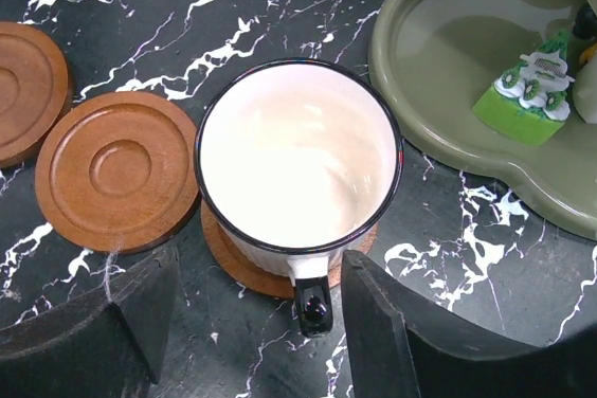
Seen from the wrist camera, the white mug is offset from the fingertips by 1.7 cm to the right.
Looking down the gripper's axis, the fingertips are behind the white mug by 5.8 cm.
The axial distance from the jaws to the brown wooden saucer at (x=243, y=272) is 6.3 cm.
